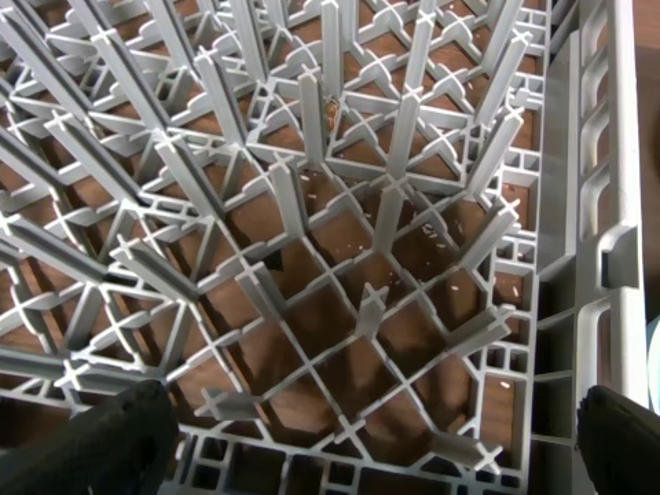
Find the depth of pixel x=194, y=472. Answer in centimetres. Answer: around 23.5 centimetres
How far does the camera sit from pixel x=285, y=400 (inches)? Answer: around 10.1 inches
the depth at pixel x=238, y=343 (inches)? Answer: around 10.5 inches
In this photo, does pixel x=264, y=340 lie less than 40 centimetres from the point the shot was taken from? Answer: yes
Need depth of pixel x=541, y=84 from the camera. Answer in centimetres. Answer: around 31.2 centimetres
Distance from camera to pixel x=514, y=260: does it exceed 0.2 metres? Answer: yes
